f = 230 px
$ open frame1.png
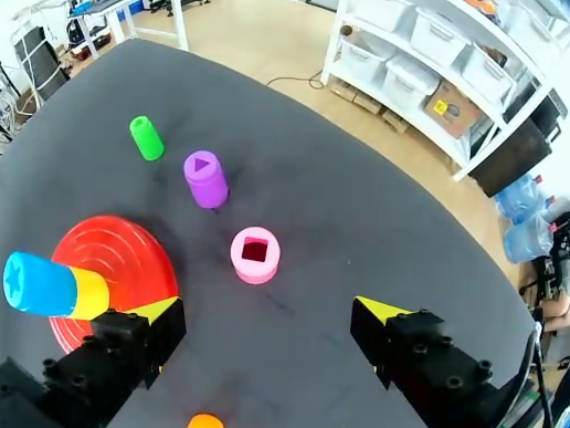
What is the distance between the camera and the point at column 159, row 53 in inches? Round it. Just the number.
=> 13
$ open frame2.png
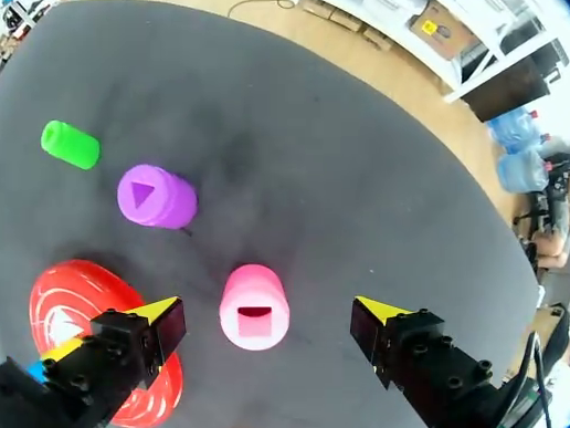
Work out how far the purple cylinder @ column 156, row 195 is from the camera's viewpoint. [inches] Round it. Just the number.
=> 4
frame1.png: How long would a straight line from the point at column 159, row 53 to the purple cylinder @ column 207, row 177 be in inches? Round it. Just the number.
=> 15
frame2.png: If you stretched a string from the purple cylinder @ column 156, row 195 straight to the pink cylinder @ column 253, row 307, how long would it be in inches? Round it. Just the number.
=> 3
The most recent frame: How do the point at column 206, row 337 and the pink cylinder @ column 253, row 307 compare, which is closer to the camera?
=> pink cylinder @ column 253, row 307
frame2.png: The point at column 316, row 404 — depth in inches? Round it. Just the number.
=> 6
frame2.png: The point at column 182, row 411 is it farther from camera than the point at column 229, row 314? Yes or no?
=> Yes.
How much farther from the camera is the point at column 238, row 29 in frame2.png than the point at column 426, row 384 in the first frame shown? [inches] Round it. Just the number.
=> 5
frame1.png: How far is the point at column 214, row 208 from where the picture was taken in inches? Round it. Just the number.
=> 9
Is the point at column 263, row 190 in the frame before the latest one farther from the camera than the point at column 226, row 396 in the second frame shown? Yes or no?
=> Yes.
